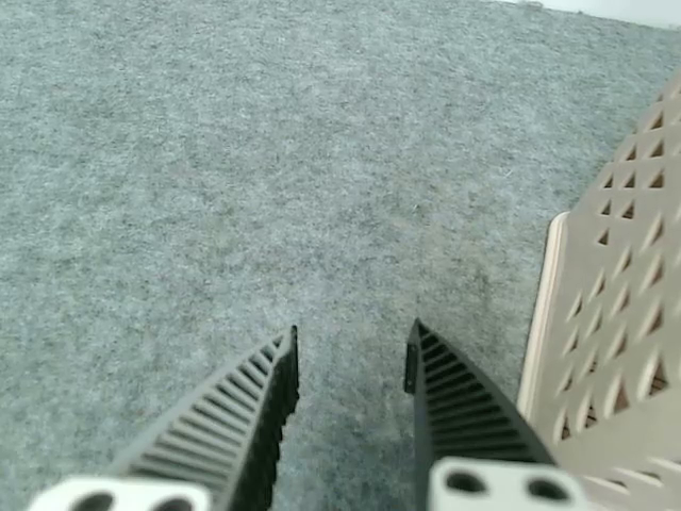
<question>Is point (540, 39) further away from the camera than point (227, 130)? (yes/no)</question>
<answer>yes</answer>
<question>Is point (149, 372) further away from the camera than point (580, 226)? (yes/no)</question>
<answer>no</answer>
<question>Is point (321, 230) further away from the camera than point (538, 37)? (yes/no)</question>
<answer>no</answer>
